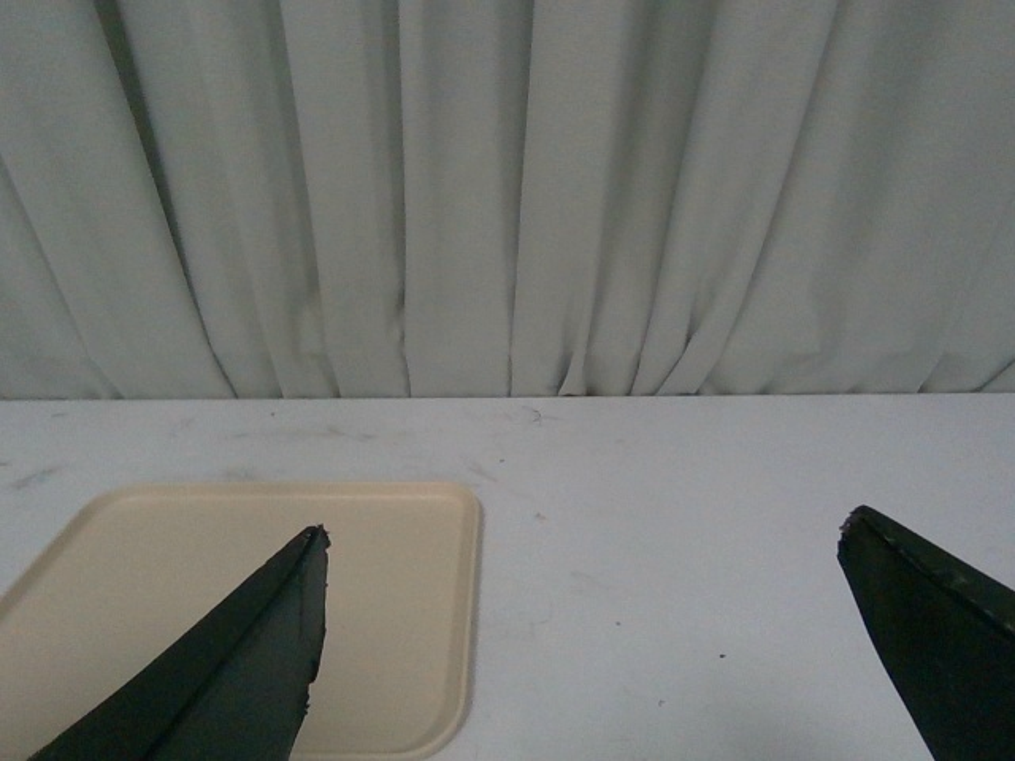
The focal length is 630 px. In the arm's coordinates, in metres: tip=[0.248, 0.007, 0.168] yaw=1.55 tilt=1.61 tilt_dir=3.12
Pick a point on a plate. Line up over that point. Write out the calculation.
Plate: at (397, 603)
Going straight down, the gripper lands: below the image
Gap right in the image ≈ -0.086 m
Gap up in the image ≈ 0.221 m
Image right, in the arm's axes = (cos(yaw), sin(yaw)) = (cos(1.55), sin(1.55)) = (0.021, 1.000)
Image up, in the arm's axes = (-sin(yaw), cos(yaw)) = (-1.000, 0.021)
Move = gap right * image right + gap up * image up = -0.086 * (0.021, 1.000) + 0.221 * (-1.000, 0.021) = (-0.223, -0.081) m
Goal = tip + move = (0.248, 0.007) + (-0.223, -0.081) = (0.025, -0.074) m
Length of the move = sqrt((-0.223)^2 + (-0.081)^2) = 0.237 m
Lined up already (within 0.02 m)? 0.237 >= 0.02, so no
